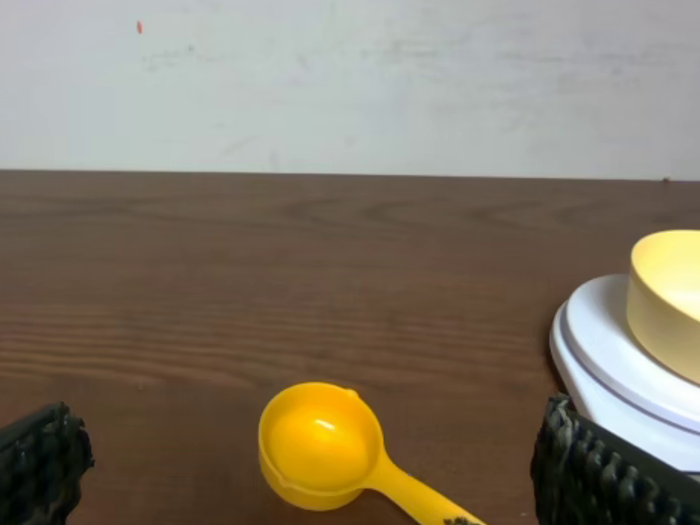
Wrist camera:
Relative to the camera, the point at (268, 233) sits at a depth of 0.483 meters.
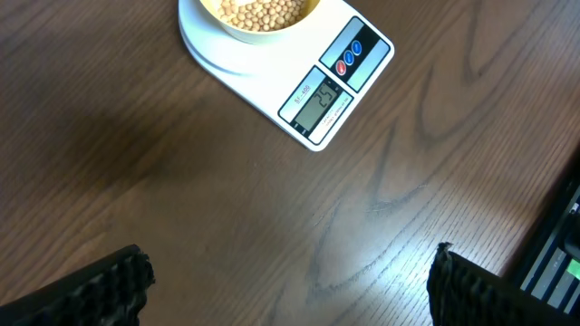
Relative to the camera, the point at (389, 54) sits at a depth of 0.325 meters.
